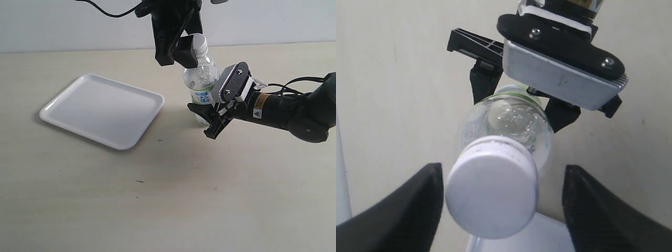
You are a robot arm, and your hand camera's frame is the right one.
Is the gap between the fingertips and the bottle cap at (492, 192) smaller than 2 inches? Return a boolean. True
